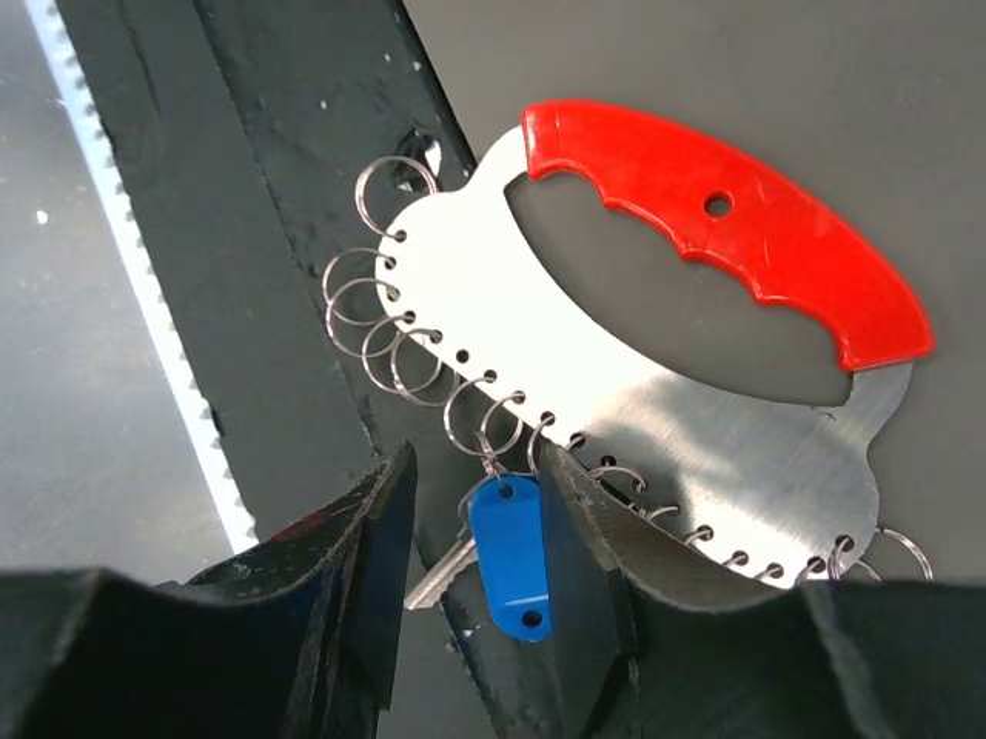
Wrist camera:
Q1. How far must the fingertips go to be at the blue key? [cm]
A1. 3.1cm away.

Q2. How much does the wrist need to advance for the fingertips to be even with the steel plate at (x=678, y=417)? [cm]
A2. Around 1.3cm forward.

Q3. Please say distance from gripper finger tip until the red handle. [cm]
A3. The gap is 8.6cm.

Q4. Does the hand's line of travel pass the steel plate at a distance of 3cm or less? (yes/no)
A4. no

